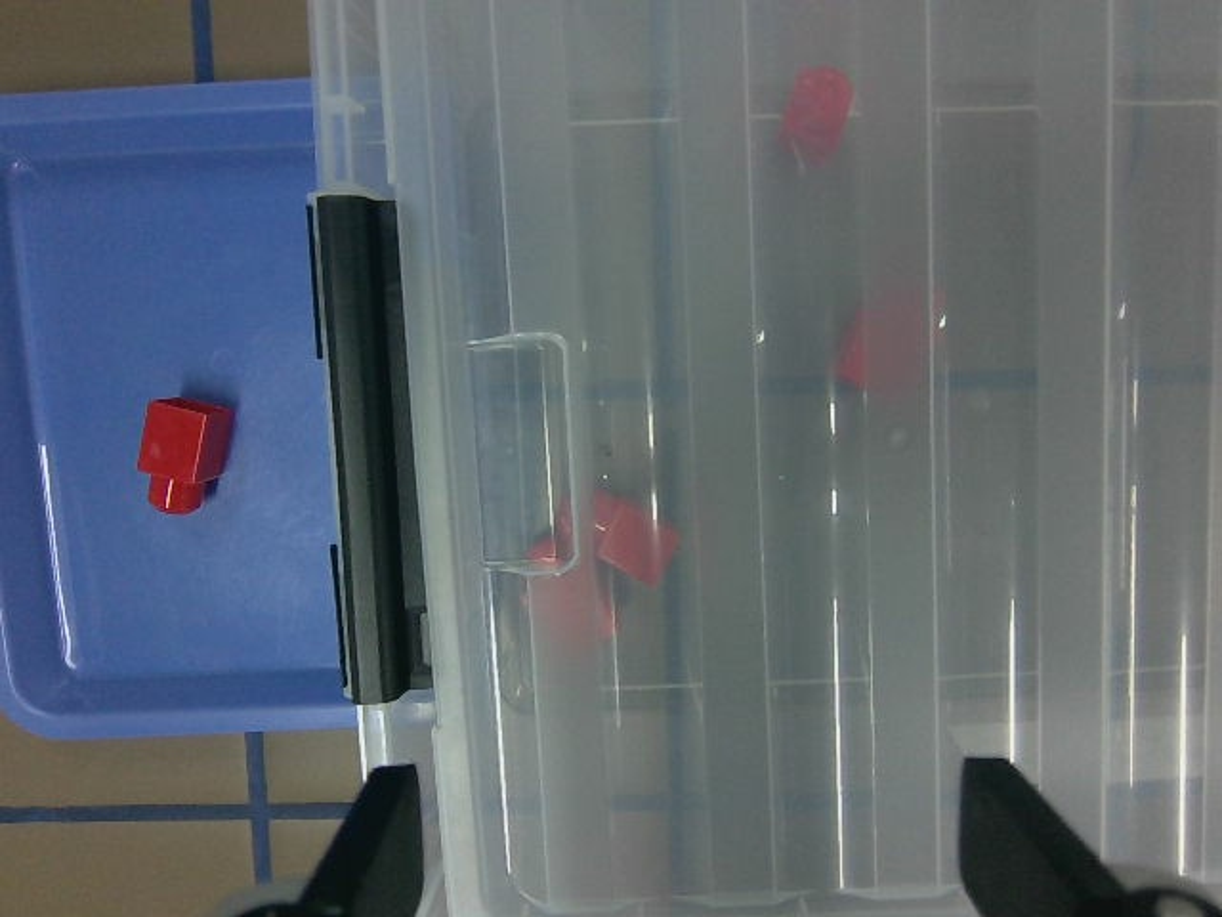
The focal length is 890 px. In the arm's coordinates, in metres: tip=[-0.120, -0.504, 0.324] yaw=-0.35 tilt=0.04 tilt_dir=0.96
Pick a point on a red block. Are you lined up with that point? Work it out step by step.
Red block: pixel (184, 447)
Going straight down, the gripper lands at: (637, 521)
Gap right in the picture ≈ -0.233 m
Gap up in the picture ≈ 0.047 m
Picture right, in the arm's axes = (cos(yaw), sin(yaw)) = (cos(-0.35), sin(-0.35)) = (0.939, -0.343)
Picture up, in the arm's axes = (-sin(yaw), cos(yaw)) = (0.343, 0.939)
Move = gap right · picture right + gap up · picture up = -0.233 · (0.939, -0.343) + 0.047 · (0.343, 0.939) = (-0.203, 0.124) m
Target = tip + move = (-0.120, -0.504) + (-0.203, 0.124) = (-0.323, -0.380) m
Distance to move = √((-0.203)² + 0.124²) = 0.238 m
Lined up (within 0.02 m)? 0.238 ≥ 0.02, so no
